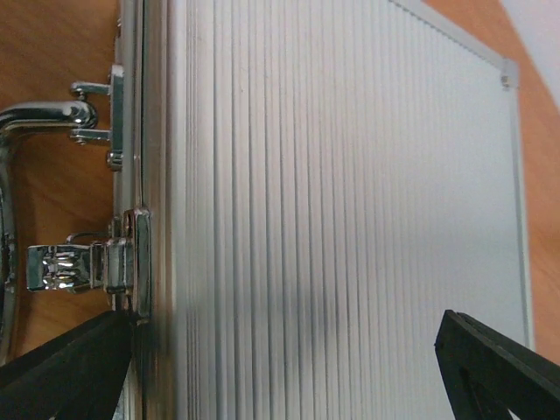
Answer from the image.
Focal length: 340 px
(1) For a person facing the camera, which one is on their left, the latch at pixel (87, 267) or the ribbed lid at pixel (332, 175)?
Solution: the ribbed lid
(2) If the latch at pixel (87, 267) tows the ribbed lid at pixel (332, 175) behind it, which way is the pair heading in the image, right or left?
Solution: left
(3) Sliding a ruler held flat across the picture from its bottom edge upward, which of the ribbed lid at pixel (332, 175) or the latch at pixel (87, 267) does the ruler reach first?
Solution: the latch
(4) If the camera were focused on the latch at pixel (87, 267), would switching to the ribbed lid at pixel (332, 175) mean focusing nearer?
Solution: no
